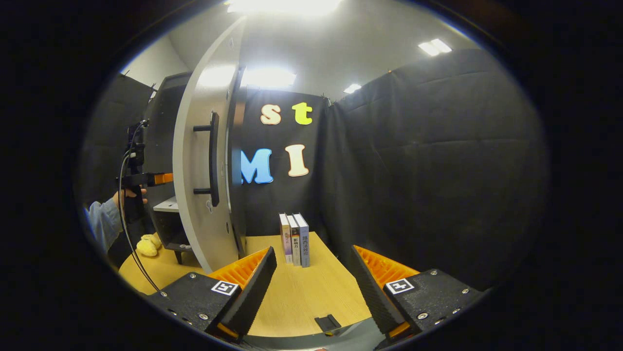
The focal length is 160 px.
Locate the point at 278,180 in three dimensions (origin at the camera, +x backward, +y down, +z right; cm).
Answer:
(-121.2, 0.9, -26.8)

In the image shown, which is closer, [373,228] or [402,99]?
[402,99]

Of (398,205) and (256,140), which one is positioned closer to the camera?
(398,205)

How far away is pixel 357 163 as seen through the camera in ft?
3.40

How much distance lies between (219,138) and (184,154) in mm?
246

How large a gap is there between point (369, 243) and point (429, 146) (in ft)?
2.38

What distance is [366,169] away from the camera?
3.119ft

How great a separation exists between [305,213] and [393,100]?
111.9 cm

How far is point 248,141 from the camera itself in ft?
3.83

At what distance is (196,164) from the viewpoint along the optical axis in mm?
182

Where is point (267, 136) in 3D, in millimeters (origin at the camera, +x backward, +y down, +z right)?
(-1228, -407, -374)

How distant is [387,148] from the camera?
30.98 inches

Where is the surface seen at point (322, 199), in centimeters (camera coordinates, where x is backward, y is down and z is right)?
(-126.4, 19.0, 8.9)

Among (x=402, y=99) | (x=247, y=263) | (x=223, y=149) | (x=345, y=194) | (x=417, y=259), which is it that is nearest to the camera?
(x=247, y=263)

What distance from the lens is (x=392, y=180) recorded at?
2.488 ft

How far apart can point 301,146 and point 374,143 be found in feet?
2.11

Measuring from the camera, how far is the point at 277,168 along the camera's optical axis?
122.0cm

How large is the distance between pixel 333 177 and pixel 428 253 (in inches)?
36.00

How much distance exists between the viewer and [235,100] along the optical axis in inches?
16.69

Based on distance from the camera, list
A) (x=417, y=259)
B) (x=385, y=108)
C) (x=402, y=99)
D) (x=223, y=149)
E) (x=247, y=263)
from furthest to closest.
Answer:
(x=385, y=108) → (x=402, y=99) → (x=417, y=259) → (x=223, y=149) → (x=247, y=263)

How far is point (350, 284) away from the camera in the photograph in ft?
1.55

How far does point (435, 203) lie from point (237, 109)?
0.91m

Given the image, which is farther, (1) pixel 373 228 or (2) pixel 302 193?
(2) pixel 302 193
